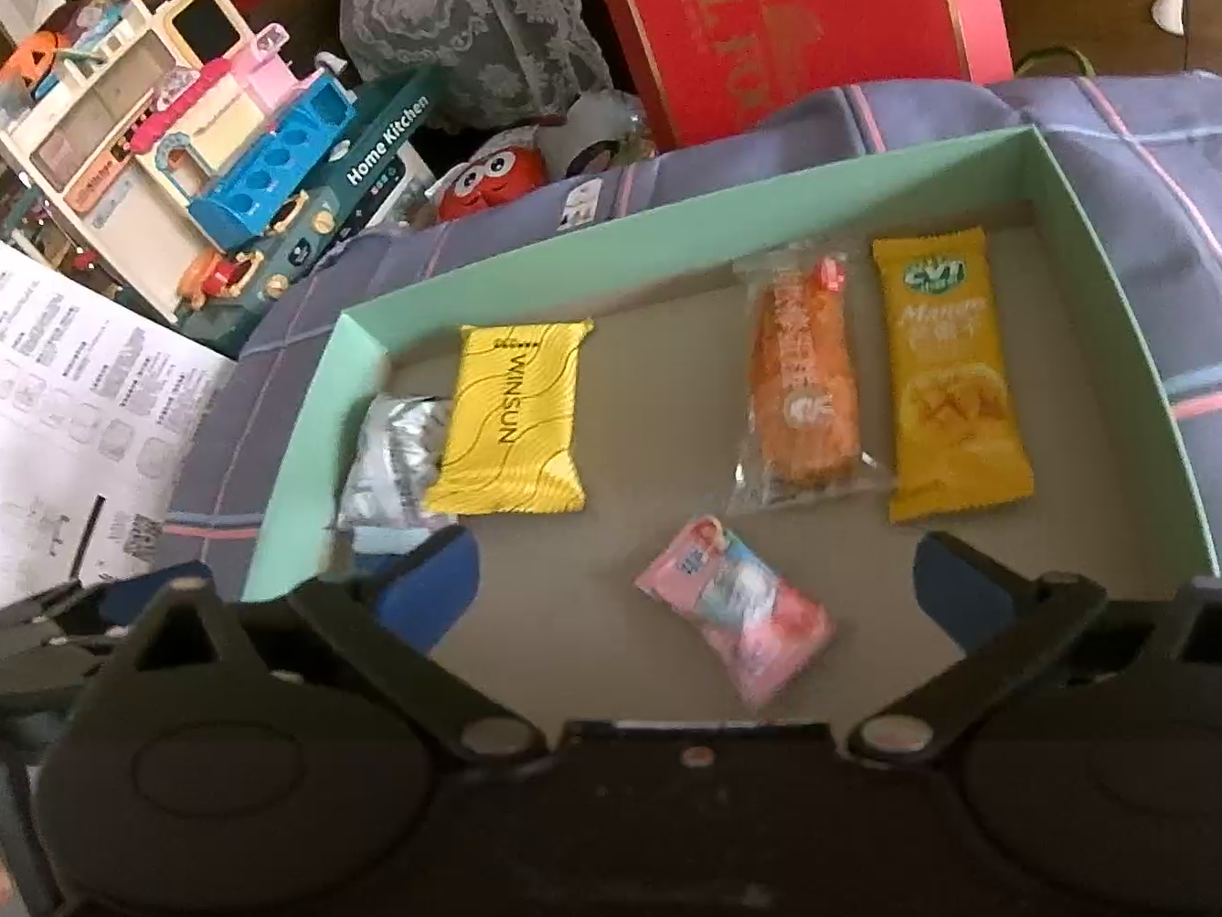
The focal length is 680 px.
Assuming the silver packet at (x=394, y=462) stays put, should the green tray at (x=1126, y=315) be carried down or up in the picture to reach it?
down
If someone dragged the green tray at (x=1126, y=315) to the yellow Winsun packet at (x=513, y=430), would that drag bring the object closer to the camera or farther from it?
farther
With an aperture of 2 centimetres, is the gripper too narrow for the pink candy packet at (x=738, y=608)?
Yes
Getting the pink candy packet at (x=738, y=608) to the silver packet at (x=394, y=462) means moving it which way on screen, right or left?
left
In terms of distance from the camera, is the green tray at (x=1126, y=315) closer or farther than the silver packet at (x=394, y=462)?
closer
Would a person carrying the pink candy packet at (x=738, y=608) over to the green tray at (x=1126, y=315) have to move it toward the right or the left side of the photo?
right
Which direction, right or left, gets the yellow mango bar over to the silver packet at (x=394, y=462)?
left
